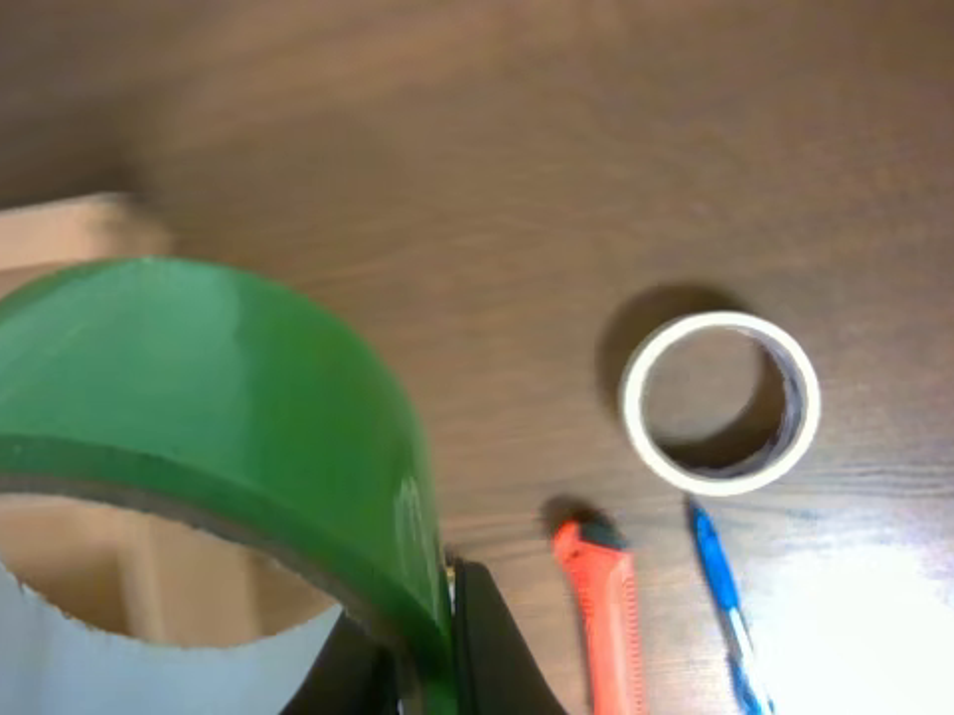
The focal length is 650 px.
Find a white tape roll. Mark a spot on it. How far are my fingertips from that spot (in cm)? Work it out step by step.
Where the fingertips would meet: pixel (428, 592), depth ≈ 9.5 cm
White tape roll: pixel (742, 477), depth ≈ 32.0 cm
Forward = object depth - fingertip depth = 32.0 - 9.5 = 22.5 cm
Right of the fingertips ≈ 15.6 cm
Down from the fingertips ≈ 2.6 cm
Total distance = √(forward² + right² + down²) = √(22.5² + 15.6² + 2.6²) = 27.5 cm
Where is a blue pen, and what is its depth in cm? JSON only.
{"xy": [750, 686], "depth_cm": 34.5}
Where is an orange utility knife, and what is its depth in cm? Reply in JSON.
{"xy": [591, 549], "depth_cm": 34.1}
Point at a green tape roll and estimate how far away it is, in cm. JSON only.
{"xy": [154, 388], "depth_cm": 7.1}
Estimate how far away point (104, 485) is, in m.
0.06
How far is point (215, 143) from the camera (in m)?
0.38
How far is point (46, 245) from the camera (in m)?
0.34
